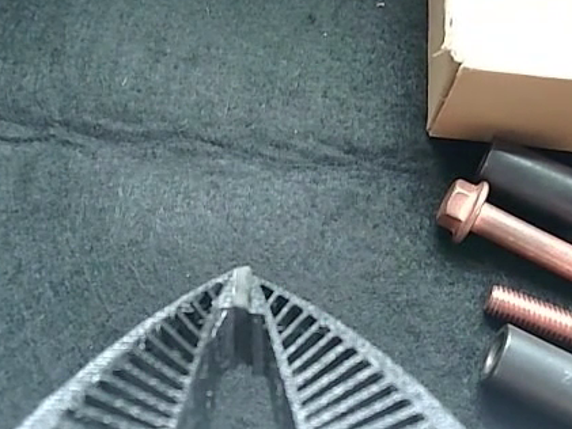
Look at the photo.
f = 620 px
<question>How far away from the viewer does the surface at (108, 109) sit in cm? Number only.</question>
<answer>19.1</answer>
<question>From the viewpoint of this shot, is the surface at (65, 287) under 30 centimeters away? Reply YES or NO.</question>
<answer>YES</answer>
<question>Give me the direct distance from the surface at (65, 287) to the surface at (295, 91). (in cm) Number only.</question>
<answer>9.2</answer>
<question>what is distance of the surface at (76, 109) to the camera
(in cm) Number only.</question>
<answer>19.0</answer>
